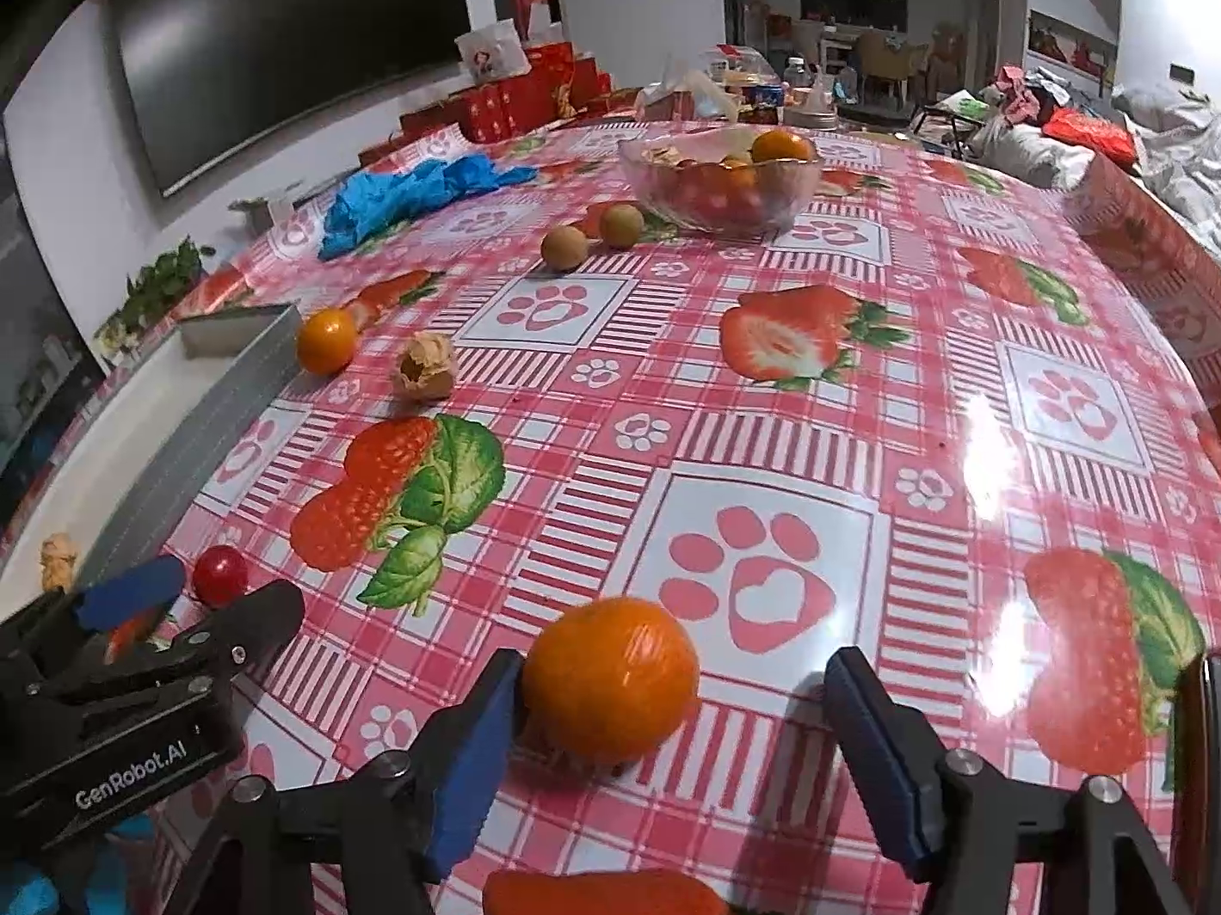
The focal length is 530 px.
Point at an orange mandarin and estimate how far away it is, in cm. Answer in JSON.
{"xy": [612, 680], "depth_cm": 9.7}
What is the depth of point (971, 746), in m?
0.11
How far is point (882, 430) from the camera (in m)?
0.17
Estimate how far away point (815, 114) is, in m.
0.51
